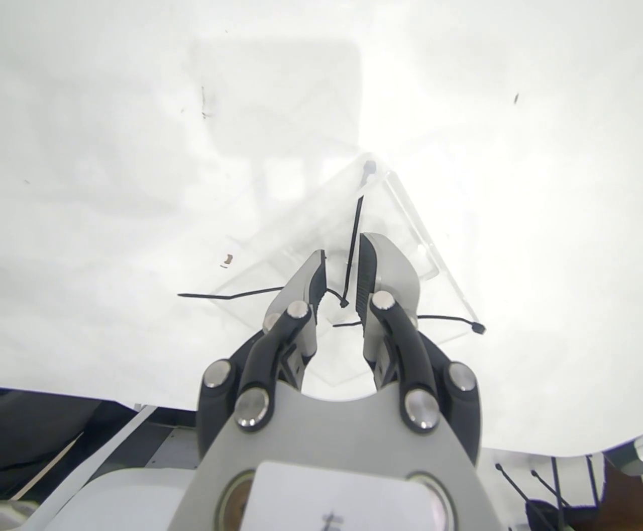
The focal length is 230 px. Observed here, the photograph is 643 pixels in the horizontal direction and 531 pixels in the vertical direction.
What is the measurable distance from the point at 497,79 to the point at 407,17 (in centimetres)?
4.7

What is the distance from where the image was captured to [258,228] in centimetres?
13.0

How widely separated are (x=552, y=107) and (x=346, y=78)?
96 mm

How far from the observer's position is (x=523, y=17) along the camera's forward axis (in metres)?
0.09

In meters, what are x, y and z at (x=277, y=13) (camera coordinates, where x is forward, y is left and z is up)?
(0.086, 0.024, 0.090)

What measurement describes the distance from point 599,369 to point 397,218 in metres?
0.26

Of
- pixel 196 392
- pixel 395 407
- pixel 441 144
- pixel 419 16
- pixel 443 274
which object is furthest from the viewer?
pixel 196 392

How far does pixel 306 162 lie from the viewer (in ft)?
0.37

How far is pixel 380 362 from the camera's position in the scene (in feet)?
0.27

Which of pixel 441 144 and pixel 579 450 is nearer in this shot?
pixel 441 144

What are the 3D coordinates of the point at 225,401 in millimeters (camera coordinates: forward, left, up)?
(64, 33, -44)

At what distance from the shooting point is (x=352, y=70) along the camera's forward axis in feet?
0.31

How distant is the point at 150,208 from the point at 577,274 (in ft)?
0.89

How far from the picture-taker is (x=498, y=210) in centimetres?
12.8

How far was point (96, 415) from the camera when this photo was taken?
692 mm

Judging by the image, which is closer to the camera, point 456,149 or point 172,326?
point 456,149

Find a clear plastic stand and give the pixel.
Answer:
[402, 211]

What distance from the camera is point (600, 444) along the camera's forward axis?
306mm
